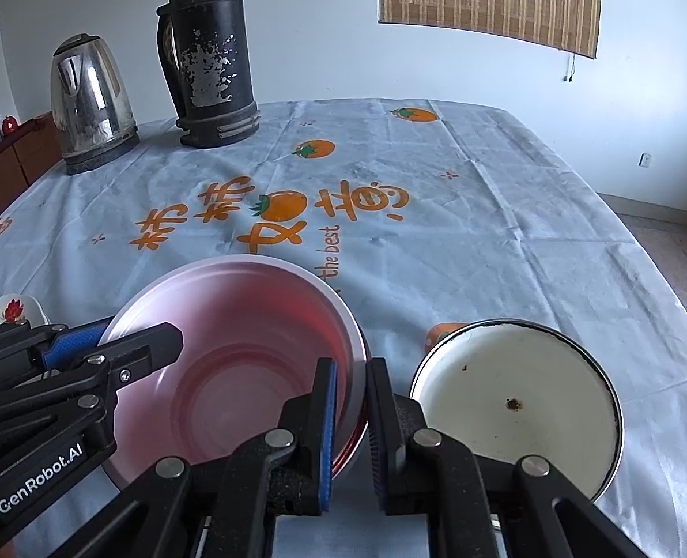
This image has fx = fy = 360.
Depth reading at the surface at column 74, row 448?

Approx. 6.6 centimeters.

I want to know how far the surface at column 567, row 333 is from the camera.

Approx. 21.6 centimeters.

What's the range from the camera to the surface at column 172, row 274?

Approx. 15.3 centimeters.

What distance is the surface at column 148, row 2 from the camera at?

Approx. 120.3 centimeters.

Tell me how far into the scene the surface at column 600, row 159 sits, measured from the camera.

Approx. 161.9 centimeters.

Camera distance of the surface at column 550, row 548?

Approx. 4.1 centimeters.

